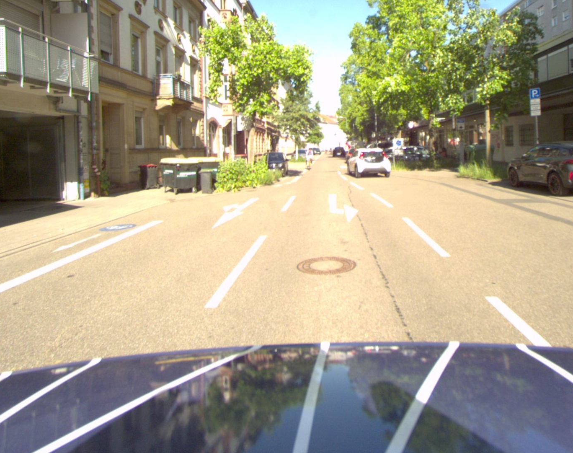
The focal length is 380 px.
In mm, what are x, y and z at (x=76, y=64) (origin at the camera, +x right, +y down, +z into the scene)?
(-5932, -4634, 10885)

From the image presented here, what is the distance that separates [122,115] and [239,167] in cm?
498

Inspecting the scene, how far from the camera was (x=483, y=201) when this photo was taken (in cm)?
1085

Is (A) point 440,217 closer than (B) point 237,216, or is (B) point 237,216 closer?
(A) point 440,217

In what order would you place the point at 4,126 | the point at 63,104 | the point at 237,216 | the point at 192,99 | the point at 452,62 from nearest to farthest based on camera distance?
1. the point at 237,216
2. the point at 63,104
3. the point at 4,126
4. the point at 452,62
5. the point at 192,99

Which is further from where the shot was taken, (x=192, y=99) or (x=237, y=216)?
(x=192, y=99)

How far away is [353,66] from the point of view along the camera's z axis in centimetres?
5979

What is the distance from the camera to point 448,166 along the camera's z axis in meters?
23.5

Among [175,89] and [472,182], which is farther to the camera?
[175,89]

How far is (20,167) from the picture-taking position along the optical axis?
13.2 metres

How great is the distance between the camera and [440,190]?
1368 cm

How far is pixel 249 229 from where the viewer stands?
8.55 meters

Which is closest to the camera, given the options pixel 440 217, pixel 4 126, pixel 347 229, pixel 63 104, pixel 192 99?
pixel 347 229

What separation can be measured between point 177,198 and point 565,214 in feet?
40.0

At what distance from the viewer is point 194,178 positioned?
15091 mm

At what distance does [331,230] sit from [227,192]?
8.52 metres

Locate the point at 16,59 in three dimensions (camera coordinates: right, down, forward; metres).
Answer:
(-5.93, -3.73, 8.58)

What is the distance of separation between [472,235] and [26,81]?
401 inches

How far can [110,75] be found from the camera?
14.4 m

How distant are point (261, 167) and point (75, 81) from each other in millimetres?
8709

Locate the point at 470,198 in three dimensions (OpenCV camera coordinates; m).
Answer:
(5.79, -0.84, 11.43)

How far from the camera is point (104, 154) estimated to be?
1559cm

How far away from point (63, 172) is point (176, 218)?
523 cm
